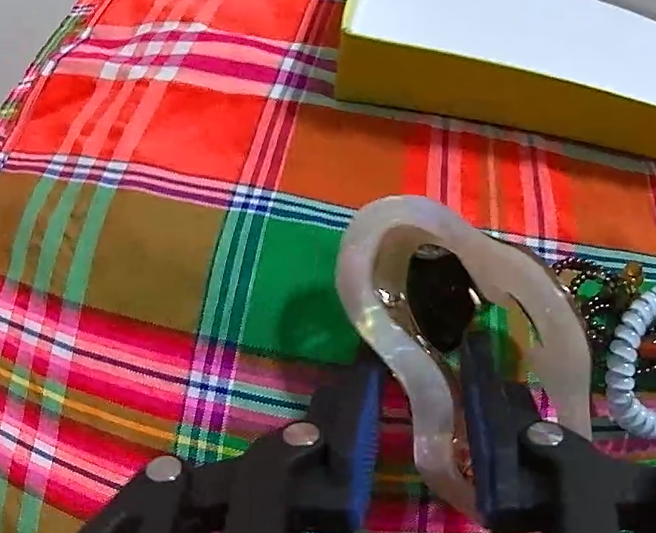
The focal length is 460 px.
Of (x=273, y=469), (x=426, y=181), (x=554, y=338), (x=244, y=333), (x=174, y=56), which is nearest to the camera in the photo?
(x=273, y=469)

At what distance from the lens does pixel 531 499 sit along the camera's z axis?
0.064 metres

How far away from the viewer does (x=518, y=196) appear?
15.5 centimetres

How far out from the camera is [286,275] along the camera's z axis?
14.1cm

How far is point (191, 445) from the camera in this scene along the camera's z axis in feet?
0.399

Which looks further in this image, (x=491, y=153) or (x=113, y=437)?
(x=491, y=153)

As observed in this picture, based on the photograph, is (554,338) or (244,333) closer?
(554,338)

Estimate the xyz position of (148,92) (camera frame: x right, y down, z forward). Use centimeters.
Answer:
(-7.7, -6.9, 17.0)

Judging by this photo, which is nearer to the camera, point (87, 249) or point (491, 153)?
point (87, 249)

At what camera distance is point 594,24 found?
206mm

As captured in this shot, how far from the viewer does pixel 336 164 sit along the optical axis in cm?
15.9

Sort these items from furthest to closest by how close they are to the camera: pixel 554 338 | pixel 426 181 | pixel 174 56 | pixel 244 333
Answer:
pixel 174 56, pixel 426 181, pixel 244 333, pixel 554 338

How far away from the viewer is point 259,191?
6.02 inches

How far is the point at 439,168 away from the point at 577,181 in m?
0.057

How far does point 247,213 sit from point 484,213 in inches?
3.20

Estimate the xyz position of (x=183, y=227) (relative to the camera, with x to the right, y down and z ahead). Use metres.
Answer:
(-0.048, -0.012, 0.146)

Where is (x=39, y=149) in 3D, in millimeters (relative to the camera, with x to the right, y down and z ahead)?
(-125, -44, 160)

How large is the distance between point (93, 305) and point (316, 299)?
0.245ft

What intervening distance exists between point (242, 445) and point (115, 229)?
82 millimetres

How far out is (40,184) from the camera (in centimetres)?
15.3

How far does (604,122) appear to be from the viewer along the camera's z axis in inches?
5.93

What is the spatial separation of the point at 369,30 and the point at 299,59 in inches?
1.53

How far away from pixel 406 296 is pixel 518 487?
60 millimetres
